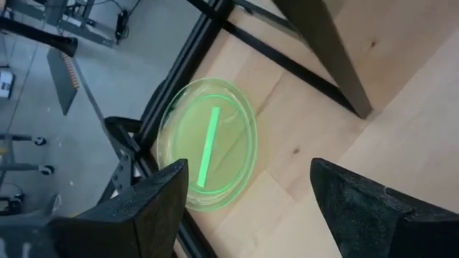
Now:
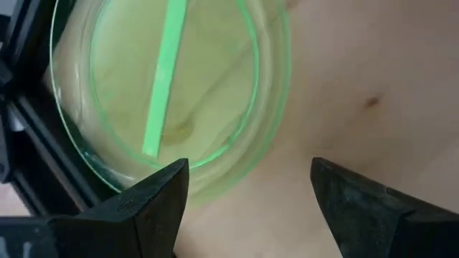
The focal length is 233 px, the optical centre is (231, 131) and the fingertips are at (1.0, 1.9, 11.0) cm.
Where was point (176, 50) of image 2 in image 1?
[214, 132]
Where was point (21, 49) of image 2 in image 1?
[145, 134]
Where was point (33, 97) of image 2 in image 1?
[146, 157]
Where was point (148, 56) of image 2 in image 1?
[202, 135]
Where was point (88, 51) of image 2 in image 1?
[175, 134]
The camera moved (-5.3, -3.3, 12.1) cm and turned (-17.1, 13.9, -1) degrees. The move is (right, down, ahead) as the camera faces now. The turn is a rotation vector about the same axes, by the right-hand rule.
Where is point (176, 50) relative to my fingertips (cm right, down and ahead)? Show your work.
Match in image 1: (214, 132)
Lens distortion: small
With the camera's turn undone = (214, 132) rotated by (17.1, -13.9, 1) degrees = (153, 57)
Shift in x = 153 - 176 = -23 px
Pixels from centre = 153 - 231 = -78 px
Depth = (focal length * move right - pixels from centre * move ahead) / shift = (233 * (-5.3) - (-78) * 12.1) / (-23) = (-1234.9 - (-943.8)) / (-23) = -291.1 / (-23) = 12.7 cm
Right of the camera = (x - centre x) * depth / focal length = (176 - 231) * 12.7 / 233 = -3.0 cm
Down from the camera = (y - centre y) * depth / focal length = (50 - 131) * 12.7 / 233 = -4.4 cm
Offset = (right, down, depth) - fingertips = (-3.0, -4.4, 12.7) - (1.0, 1.9, 11.0) = (-4.0, -6.3, 1.7) cm
Between the fingers? no
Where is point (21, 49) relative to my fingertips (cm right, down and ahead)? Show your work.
Match in image 1: (145, 134)
Lens distortion: small
With the camera's turn undone = (145, 134) rotated by (17.1, -13.9, 1) degrees = (67, 55)
Shift in x = 67 - 21 = 46 px
Pixels from centre = 67 - 231 = -164 px
Depth = (focal length * move right - pixels from centre * move ahead) / shift = (233 * (-5.3) - (-164) * 12.1) / 46 = (-1234.9 - (-1984.4)) / 46 = 749.5 / 46 = 16.3 cm
Right of the camera = (x - centre x) * depth / focal length = (21 - 231) * 16.3 / 233 = -14.7 cm
Down from the camera = (y - centre y) * depth / focal length = (49 - 131) * 16.3 / 233 = -5.7 cm
Offset = (right, down, depth) - fingertips = (-14.7, -5.7, 16.3) - (1.0, 1.9, 11.0) = (-15.7, -7.6, 5.3) cm
Between the fingers? no
